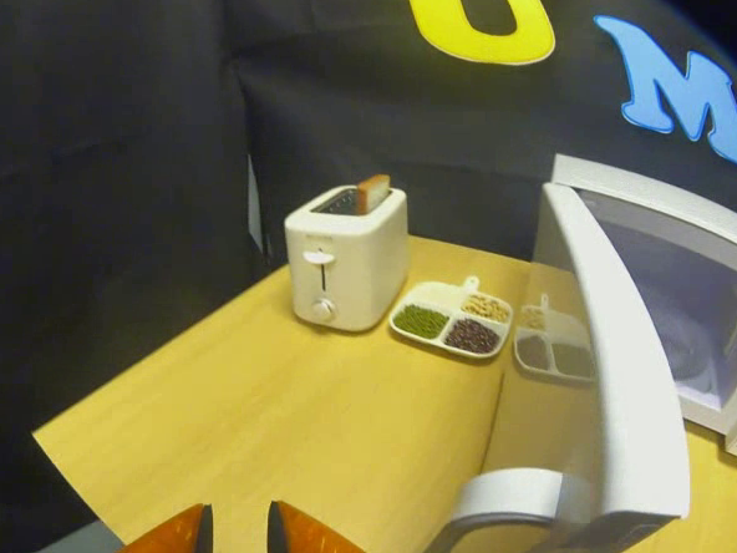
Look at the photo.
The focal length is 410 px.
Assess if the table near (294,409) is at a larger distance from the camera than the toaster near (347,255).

Nope.

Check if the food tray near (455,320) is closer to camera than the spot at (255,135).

Yep.

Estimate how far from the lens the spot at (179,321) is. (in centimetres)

84.0 cm.

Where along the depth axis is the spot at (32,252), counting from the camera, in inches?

20.7 in.

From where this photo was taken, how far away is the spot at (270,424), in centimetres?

37.5 cm.

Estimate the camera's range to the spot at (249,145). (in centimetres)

95.5 cm.

